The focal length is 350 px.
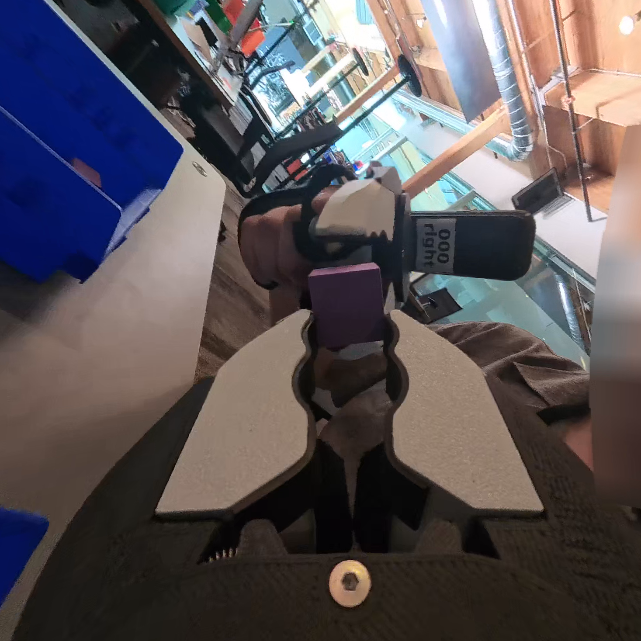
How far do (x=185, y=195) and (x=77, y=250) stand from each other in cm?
37.2

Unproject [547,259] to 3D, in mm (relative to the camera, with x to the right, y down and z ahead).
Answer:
(2804, -732, 4081)

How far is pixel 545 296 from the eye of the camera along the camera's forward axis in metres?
4.171

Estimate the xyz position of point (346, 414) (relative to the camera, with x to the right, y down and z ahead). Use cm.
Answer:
(3.4, 11.2, 40.3)

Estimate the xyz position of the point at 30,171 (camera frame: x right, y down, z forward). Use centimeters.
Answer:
(-17.6, -9.1, 24.4)

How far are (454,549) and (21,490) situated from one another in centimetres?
24.7

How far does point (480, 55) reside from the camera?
3750mm

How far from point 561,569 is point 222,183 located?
0.855 meters

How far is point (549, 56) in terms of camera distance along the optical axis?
3.539 m

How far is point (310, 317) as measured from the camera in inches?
4.71

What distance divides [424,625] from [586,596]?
25 mm

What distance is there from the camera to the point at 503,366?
365mm

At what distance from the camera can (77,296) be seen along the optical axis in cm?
32.0

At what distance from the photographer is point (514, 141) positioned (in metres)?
3.858

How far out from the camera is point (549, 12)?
3.271 meters

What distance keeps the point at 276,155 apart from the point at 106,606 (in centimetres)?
219.0

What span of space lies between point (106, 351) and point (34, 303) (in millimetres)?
57

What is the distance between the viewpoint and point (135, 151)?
0.424m
